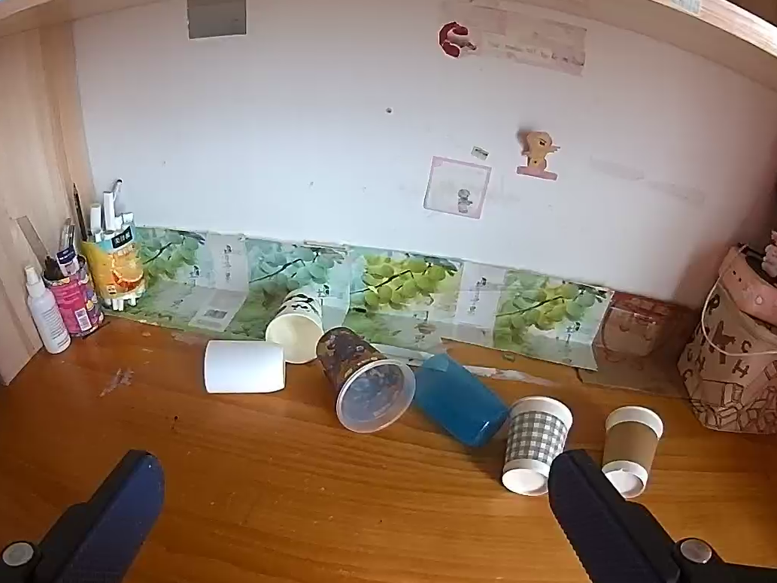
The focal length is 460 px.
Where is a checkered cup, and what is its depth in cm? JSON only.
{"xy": [540, 420], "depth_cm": 43.7}
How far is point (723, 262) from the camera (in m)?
0.479
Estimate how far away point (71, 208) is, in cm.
60.0
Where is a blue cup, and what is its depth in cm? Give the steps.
Position in the image: (453, 396)
Endpoints: (416, 369), (496, 431)
Span in the image = √((496 − 416)² + (431 − 369)²) = 101 px
Actual span ≈ 11.0 cm
Depth = focal length × actual span ÷ span in the image = 460 × 11.0 ÷ 101 = 50.1 cm
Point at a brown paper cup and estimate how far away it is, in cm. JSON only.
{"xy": [632, 427], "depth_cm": 43.1}
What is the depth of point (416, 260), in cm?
61.5
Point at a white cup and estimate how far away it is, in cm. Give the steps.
Position in the image: (235, 365)
Endpoints: (204, 366), (283, 366)
Span in the image = 283 − 204 = 79 px
Actual span ≈ 9.2 cm
Depth = focal length × actual span ÷ span in the image = 460 × 9.2 ÷ 79 = 53.6 cm
